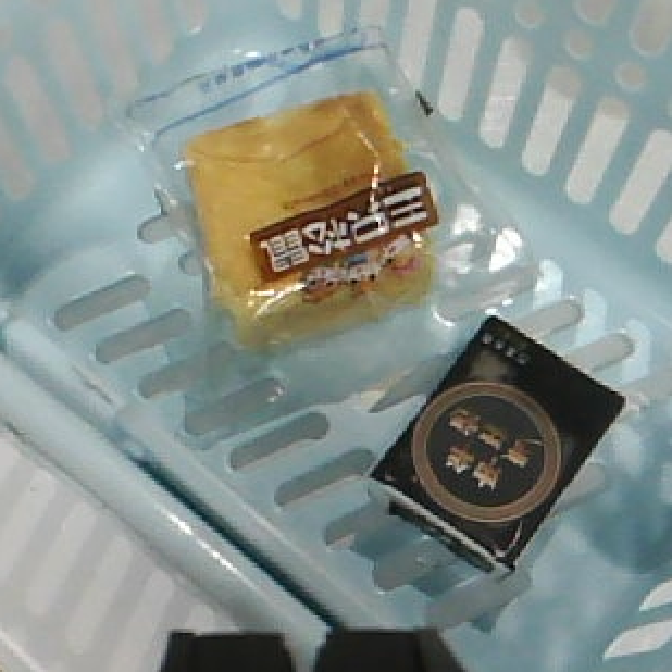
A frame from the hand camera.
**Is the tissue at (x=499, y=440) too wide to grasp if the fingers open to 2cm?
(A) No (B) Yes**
(B) Yes

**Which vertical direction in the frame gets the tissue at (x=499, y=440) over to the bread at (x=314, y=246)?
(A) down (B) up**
(B) up

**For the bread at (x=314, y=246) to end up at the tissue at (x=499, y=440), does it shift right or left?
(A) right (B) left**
(A) right

